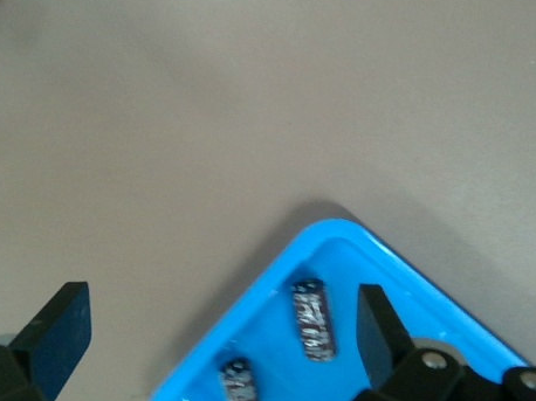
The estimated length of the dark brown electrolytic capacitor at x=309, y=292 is 0.065 metres.
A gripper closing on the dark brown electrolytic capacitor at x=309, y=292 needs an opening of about 0.027 metres.
